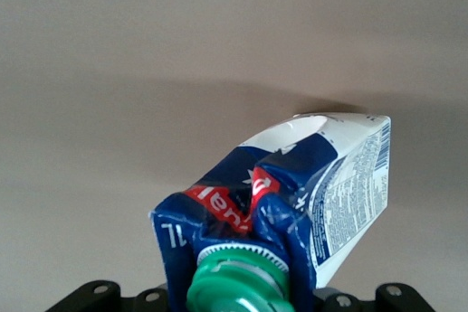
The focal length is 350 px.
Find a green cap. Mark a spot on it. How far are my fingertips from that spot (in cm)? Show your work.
Where the fingertips would meet: pixel (251, 269), depth ≈ 16.4 cm
Green cap: pixel (237, 297), depth ≈ 9.3 cm
Ahead = object depth − fingertip depth = 9.3 − 16.4 = -7.1 cm
Right of the fingertips ≈ 0.1 cm
Down from the fingertips ≈ -1.8 cm
Total distance = √(ahead² + right² + down²) = √((-7.1)² + 0.1² + (-1.8)²) = 7.3 cm
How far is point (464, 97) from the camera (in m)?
0.258
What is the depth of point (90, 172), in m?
0.334
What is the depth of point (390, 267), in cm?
35.9
